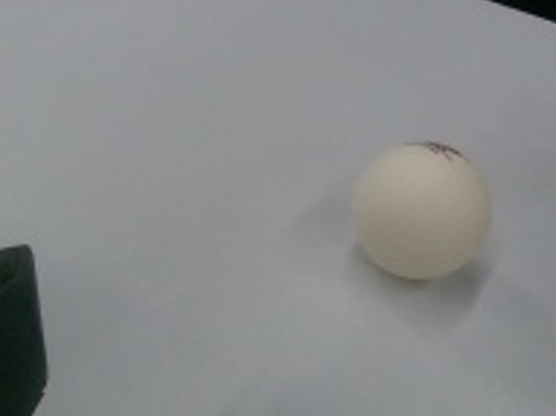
depth of the surface at (301, 82) (millimetres): 279
closest between the surface at (548, 283) and the surface at (199, 402): surface at (199, 402)
sensor-to-surface at (458, 315) distance (millimetres): 185
the surface at (432, 16) observed depth (millimetres): 353
depth to the surface at (205, 190) (millimetres): 215
the surface at (310, 274) depth from viewpoint (millimetres): 190
the surface at (199, 402) distance from the surface at (205, 190) (millimetres): 82
